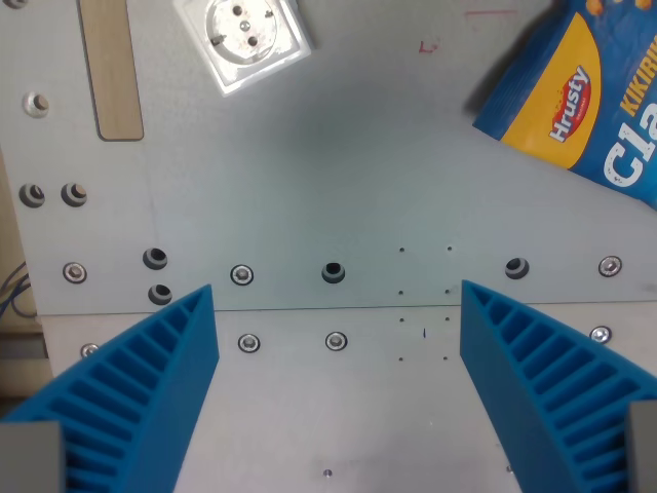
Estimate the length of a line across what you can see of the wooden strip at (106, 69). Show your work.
True size ≈ 3.0 cm
Edge pixels: (89, 72), (134, 66)
Apparent size = √((134 - 89)² + (72 - 66)²) = 45 px
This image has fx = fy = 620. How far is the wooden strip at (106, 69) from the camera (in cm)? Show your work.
Depth = focal length × true size / apparent size = 620 × 3.0 / 45 = 41.3 cm
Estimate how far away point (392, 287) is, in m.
0.475
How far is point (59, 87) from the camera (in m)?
0.417
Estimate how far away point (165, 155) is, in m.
0.434
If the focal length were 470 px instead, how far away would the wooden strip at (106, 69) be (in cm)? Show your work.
Depth = focal length × true size / apparent size = 470 × 3.0 / 45 = 31.3 cm
